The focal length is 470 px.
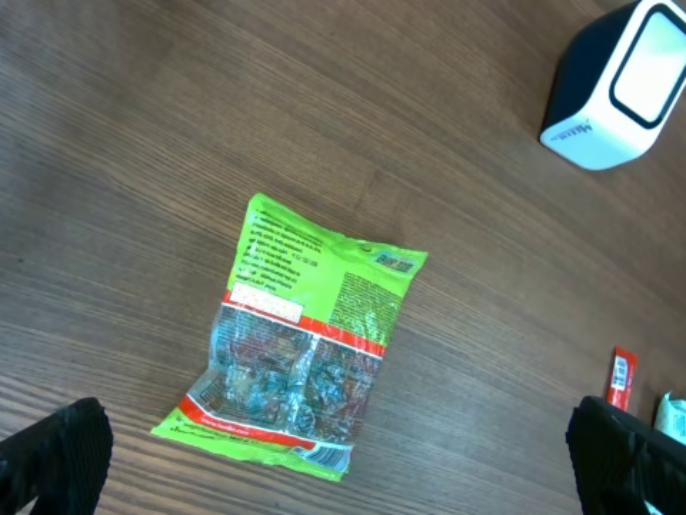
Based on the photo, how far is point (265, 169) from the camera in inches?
12.64

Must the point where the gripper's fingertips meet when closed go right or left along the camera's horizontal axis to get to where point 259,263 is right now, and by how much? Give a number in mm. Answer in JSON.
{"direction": "left", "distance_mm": 51}

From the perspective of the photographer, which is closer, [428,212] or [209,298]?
[209,298]

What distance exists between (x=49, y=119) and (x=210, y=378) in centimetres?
17.8

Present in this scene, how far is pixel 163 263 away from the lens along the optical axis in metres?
0.29

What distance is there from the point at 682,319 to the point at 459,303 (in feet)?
1.06

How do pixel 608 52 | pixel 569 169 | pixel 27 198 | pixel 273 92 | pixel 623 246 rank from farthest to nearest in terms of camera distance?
pixel 623 246 → pixel 569 169 → pixel 608 52 → pixel 273 92 → pixel 27 198

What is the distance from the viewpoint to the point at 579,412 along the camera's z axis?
0.09 meters

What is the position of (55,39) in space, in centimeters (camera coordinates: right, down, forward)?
(-16.8, -12.7, 26.8)

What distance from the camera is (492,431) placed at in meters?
0.41

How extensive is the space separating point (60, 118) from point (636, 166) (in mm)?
531

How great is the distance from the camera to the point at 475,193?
400 millimetres

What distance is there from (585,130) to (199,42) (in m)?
0.32

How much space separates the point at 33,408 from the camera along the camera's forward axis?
0.860 ft

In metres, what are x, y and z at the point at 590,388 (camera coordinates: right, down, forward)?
(0.248, 0.131, 0.462)

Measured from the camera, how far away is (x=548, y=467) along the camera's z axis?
43.5cm

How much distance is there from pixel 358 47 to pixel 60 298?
26.7cm

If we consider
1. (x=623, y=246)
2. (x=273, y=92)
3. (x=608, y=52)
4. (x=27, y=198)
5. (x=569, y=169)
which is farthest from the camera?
(x=623, y=246)

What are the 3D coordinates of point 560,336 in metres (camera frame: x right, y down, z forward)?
(0.209, 0.076, 0.443)

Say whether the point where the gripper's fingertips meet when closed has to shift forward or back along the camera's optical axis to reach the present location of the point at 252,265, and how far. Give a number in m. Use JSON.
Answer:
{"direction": "forward", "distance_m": 0.192}

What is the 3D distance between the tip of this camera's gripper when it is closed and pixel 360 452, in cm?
28.0

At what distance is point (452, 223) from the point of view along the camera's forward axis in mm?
389

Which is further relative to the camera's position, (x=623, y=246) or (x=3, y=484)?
(x=623, y=246)

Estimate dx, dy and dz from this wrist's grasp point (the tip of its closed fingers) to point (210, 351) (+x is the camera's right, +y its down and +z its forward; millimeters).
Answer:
(-81, 24, 191)

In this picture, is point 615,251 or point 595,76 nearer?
point 595,76

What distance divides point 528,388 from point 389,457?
152 millimetres

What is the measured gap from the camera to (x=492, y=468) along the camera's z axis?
40.5cm
